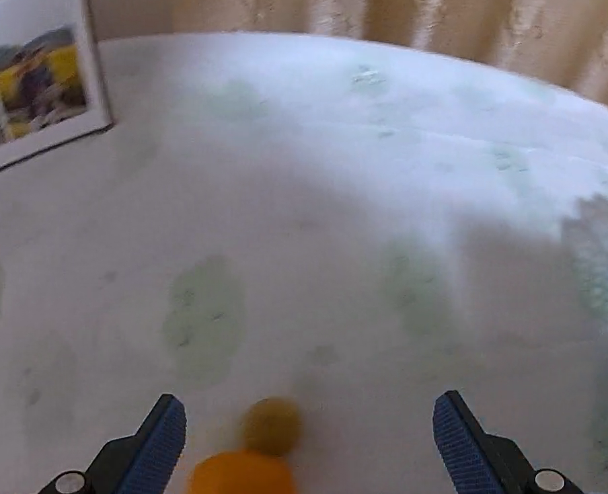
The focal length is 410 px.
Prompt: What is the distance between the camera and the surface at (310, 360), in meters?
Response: 0.20

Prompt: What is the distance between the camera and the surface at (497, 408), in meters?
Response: 0.19

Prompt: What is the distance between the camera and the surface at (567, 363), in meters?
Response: 0.21

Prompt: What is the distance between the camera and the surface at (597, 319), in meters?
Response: 0.24

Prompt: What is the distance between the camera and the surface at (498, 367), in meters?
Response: 0.21

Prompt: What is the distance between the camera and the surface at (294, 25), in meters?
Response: 0.52

